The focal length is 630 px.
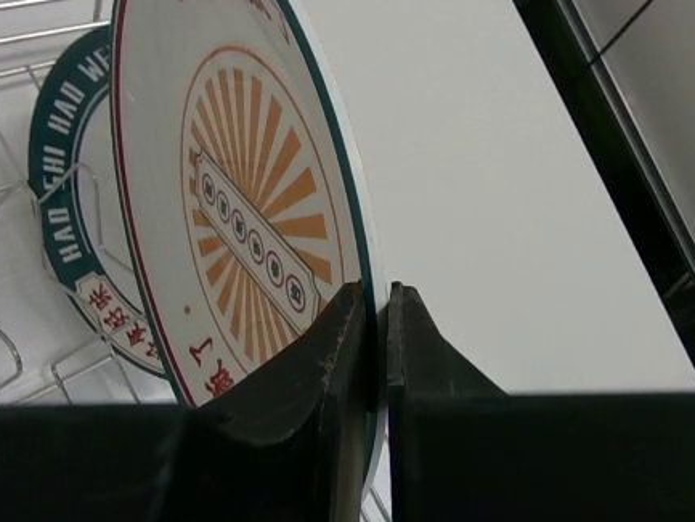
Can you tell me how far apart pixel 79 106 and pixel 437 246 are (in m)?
0.286

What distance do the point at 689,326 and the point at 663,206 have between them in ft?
0.600

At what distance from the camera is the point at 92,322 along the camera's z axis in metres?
0.381

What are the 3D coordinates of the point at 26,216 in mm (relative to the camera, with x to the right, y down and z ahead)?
(-183, -26, 376)

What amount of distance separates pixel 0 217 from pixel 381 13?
34.3cm

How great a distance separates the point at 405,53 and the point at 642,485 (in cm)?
55.3

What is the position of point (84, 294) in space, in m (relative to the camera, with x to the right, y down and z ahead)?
(-0.151, 0.019, 0.379)

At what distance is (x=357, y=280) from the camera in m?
0.152

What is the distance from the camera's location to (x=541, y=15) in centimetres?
83.0

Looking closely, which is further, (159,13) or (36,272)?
(36,272)

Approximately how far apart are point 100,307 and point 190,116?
21.2 centimetres

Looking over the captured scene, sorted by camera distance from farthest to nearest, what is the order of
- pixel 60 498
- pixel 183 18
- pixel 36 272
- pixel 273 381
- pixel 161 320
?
pixel 36 272, pixel 161 320, pixel 183 18, pixel 273 381, pixel 60 498

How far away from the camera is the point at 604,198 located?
645 mm

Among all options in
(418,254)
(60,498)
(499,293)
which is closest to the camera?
(60,498)

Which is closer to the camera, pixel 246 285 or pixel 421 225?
pixel 246 285

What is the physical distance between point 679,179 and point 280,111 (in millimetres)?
776

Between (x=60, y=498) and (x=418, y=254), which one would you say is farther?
(x=418, y=254)

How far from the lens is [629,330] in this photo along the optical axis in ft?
2.035

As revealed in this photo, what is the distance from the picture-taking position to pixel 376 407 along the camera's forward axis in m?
0.132

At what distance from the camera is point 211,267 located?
227 millimetres

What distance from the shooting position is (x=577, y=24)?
799mm

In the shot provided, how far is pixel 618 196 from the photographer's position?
2.797 feet

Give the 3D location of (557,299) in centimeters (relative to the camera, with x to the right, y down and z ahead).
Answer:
(19.7, 3.6, 57.8)
